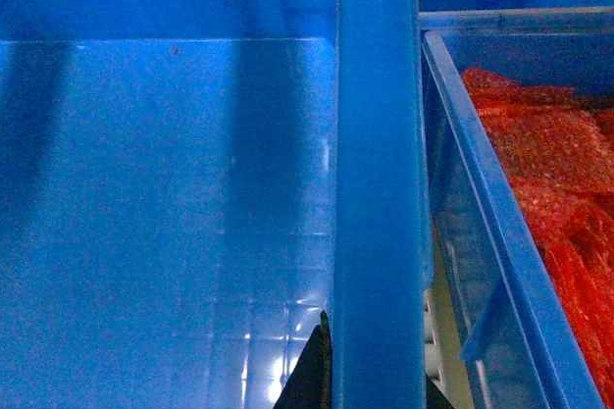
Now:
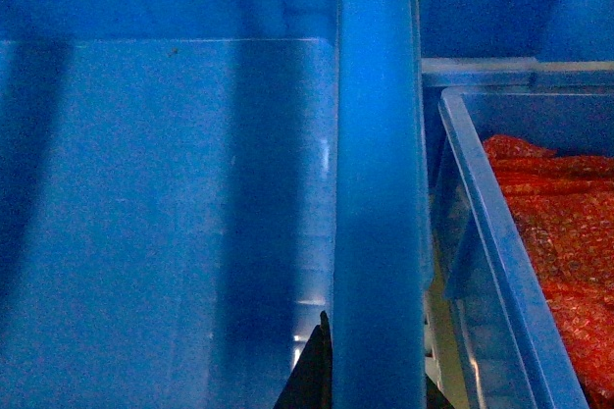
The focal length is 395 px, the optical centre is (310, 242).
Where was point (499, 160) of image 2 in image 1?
[473, 89]
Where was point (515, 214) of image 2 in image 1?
[487, 131]
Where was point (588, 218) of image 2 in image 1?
[545, 131]
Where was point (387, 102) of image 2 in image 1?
moved
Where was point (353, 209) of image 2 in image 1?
moved
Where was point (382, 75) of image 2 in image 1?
moved
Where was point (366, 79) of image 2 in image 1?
moved
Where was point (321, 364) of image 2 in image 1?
on the gripper
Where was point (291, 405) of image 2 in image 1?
on the gripper
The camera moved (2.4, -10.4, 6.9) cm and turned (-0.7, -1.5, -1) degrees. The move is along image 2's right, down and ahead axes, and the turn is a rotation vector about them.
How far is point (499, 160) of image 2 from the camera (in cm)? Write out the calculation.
Match in image 1: (473, 89)
Lens distortion: small
Without the rotation = (473, 89) rotated by (0.7, 1.5, 1) degrees = (489, 85)
Parallax in y = 85 − 160 = -75 px
Pixels from centre = 85 − 242 = -157 px
Depth = (focal length × move down − pixels from centre × move ahead) ÷ parallax = (395 × (-10.4) − (-157) × 6.9) ÷ (-75) = (-4108 − (-1083.3)) ÷ (-75) = -3024.7 ÷ (-75) = 40.3 cm
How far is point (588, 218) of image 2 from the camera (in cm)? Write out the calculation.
Match in image 1: (545, 131)
Lens distortion: small
Without the rotation = (545, 131) rotated by (0.7, 1.5, 1) degrees = (562, 128)
Parallax in y = 128 − 218 = -90 px
Pixels from centre = 128 − 242 = -114 px
Depth = (focal length × move down − pixels from centre × move ahead) ÷ parallax = (395 × (-10.4) − (-114) × 6.9) ÷ (-90) = (-4108 − (-786.6)) ÷ (-90) = -3321.4 ÷ (-90) = 36.9 cm
